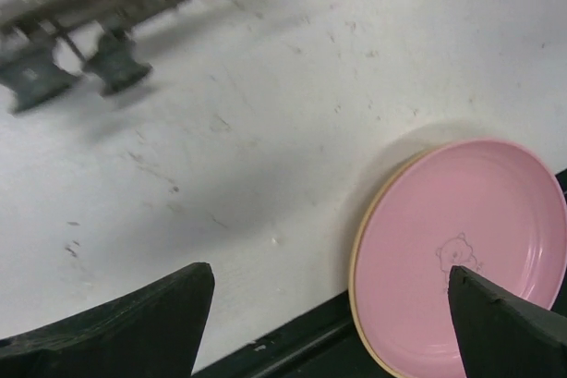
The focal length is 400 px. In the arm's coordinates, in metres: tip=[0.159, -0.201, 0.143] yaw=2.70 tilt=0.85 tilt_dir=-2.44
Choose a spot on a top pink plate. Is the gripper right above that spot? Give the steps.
Top pink plate: at (468, 210)
Going straight down, the gripper lands at: (252, 226)
Gap right in the image: about 0.173 m
Gap up in the image: about 0.008 m
Image right, in the arm's axes = (cos(yaw), sin(yaw)) = (cos(2.70), sin(2.70)) = (-0.904, 0.427)
Image up, in the arm's axes = (-sin(yaw), cos(yaw)) = (-0.427, -0.904)
Move = gap right * image right + gap up * image up = 0.173 * (-0.904, 0.427) + 0.008 * (-0.427, -0.904) = (-0.160, 0.067) m
Goal = tip + move = (0.159, -0.201) + (-0.160, 0.067) = (-0.001, -0.134) m
Distance to move = sqrt((-0.160)^2 + 0.067^2) = 0.173 m
Lined up (within 0.02 m)? 0.173 >= 0.02, so no
